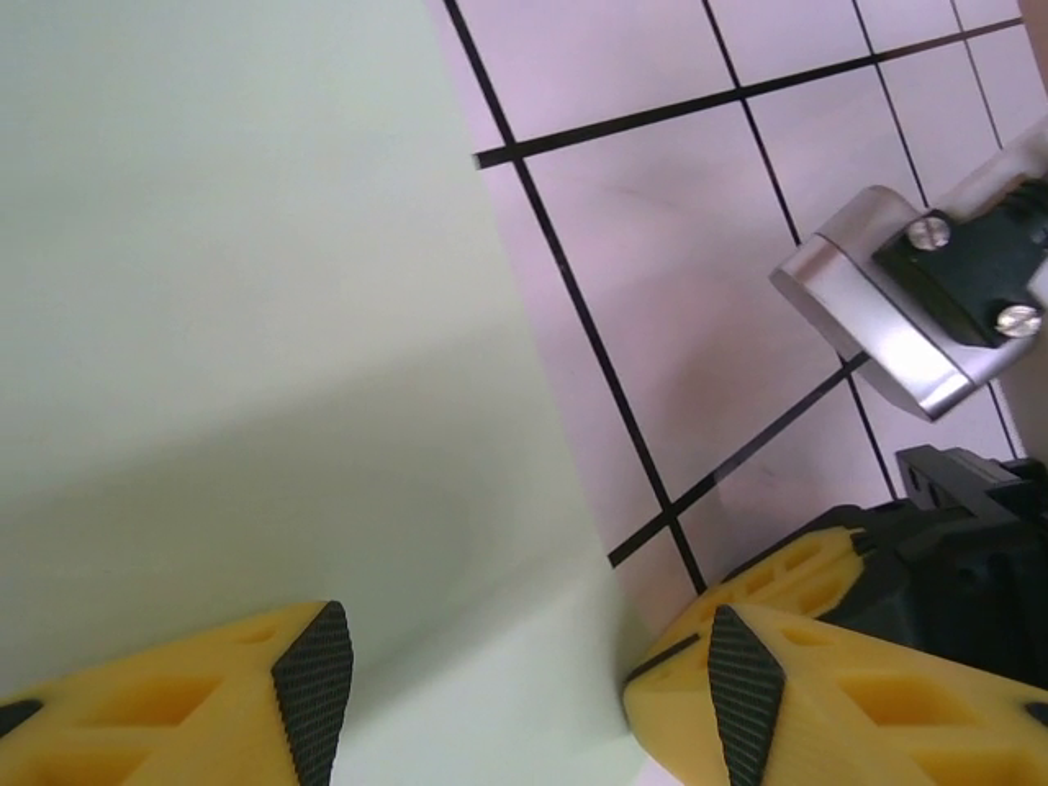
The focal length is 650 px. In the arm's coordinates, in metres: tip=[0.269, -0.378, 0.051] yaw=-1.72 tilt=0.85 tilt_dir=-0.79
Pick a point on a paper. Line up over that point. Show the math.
Paper: pixel (246, 328)
Going straight down, the gripper lands at: (408, 602)
Offset right in the picture ≈ -0.035 m
Offset up in the picture ≈ 0.050 m
Picture right, in the arm's axes = (cos(yaw), sin(yaw)) = (cos(-1.72), sin(-1.72)) = (-0.149, -0.989)
Picture up, in the arm's axes = (-sin(yaw), cos(yaw)) = (0.989, -0.149)
Move = offset right × picture right + offset up × picture up = -0.035 × (-0.149, -0.989) + 0.050 × (0.989, -0.149) = (0.055, 0.027) m
Goal = tip + move = (0.269, -0.378) + (0.055, 0.027) = (0.324, -0.351) m
Length of the move = √(0.055² + 0.027²) = 0.061 m
Lined up already (within 0.02 m)? 0.061 ≥ 0.02, so no
